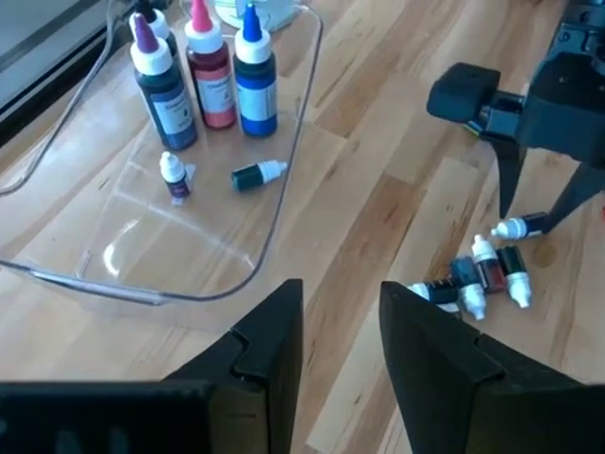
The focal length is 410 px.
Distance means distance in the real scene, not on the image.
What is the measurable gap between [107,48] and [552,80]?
0.429 m

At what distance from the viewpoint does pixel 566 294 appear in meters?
0.324

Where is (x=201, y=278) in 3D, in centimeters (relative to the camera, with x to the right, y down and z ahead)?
(-8.0, 4.0, 32.4)

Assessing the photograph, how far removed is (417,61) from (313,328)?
1.074 feet

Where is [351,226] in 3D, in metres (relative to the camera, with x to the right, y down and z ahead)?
(0.042, -0.001, 0.350)

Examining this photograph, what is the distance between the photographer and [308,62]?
45.1cm

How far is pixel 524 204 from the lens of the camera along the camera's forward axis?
366mm

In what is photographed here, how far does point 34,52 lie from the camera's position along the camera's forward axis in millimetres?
1678

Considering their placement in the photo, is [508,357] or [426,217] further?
[426,217]

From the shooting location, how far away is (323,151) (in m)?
0.390

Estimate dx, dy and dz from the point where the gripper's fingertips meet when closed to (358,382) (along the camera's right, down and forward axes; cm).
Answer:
(2.8, 9.0, 17.8)

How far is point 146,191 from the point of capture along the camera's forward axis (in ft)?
1.192

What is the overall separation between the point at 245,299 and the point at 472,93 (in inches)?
8.84

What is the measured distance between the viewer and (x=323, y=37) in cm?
47.3

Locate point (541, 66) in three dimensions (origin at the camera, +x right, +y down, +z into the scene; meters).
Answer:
(0.144, -0.097, 0.242)

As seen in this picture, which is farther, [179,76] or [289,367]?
[179,76]

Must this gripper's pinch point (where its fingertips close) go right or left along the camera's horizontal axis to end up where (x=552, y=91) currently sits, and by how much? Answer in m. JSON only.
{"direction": "right", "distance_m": 0.126}

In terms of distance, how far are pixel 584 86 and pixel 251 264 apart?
0.823 ft

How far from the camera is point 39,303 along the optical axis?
1.020 feet

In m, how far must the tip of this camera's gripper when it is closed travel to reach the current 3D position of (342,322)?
0.208

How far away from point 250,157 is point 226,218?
70mm

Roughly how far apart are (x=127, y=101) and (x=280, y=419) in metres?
0.419

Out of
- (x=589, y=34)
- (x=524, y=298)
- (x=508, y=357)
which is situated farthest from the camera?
(x=524, y=298)

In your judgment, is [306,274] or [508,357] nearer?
[508,357]

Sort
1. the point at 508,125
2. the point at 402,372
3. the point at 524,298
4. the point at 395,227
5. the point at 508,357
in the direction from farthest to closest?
the point at 395,227 > the point at 524,298 > the point at 508,125 > the point at 402,372 > the point at 508,357

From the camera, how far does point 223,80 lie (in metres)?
0.347

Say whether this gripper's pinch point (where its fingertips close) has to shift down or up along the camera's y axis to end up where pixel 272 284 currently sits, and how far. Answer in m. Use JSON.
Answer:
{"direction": "down", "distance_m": 0.025}
